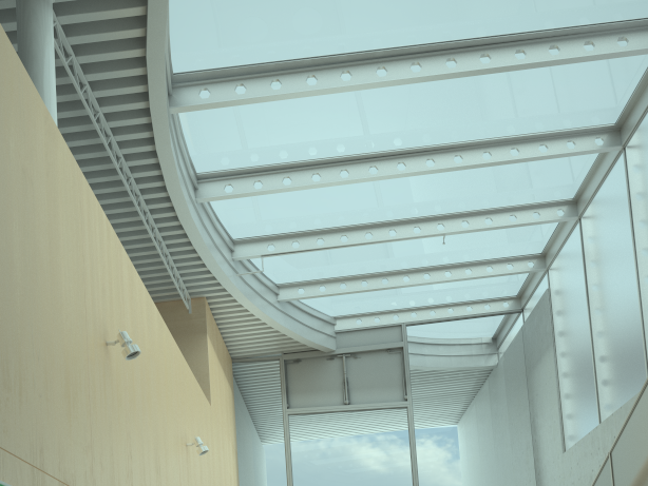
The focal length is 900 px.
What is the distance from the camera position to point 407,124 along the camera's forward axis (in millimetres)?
9654

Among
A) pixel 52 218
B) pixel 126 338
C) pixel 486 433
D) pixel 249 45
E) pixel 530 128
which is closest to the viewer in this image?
pixel 52 218

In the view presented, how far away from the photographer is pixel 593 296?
36.4ft

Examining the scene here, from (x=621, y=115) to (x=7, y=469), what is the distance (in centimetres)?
788

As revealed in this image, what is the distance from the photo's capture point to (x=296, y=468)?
13.9 meters

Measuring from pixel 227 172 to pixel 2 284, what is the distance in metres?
5.89

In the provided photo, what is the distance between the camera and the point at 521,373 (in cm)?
1445

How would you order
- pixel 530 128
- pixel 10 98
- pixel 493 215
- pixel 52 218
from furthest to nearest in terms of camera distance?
1. pixel 493 215
2. pixel 530 128
3. pixel 52 218
4. pixel 10 98

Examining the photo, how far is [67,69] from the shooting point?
6932 mm

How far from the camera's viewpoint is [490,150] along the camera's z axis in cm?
1017

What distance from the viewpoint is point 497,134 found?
10.1m

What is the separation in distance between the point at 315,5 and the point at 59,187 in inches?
123

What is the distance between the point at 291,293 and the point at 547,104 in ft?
15.9

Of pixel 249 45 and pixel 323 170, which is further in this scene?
pixel 323 170

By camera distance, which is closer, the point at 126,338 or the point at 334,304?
the point at 126,338

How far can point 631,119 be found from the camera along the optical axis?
32.5 ft

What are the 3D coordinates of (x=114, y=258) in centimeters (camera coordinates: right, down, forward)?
(-147, 12, 666)

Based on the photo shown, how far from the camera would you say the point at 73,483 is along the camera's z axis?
189 inches

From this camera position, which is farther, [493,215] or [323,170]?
[493,215]

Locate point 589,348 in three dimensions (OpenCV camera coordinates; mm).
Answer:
(3276, 1235, 11192)

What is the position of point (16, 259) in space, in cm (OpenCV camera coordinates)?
(-144, 9, 446)

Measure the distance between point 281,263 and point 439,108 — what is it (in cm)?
377

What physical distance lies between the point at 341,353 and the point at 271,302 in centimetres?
219
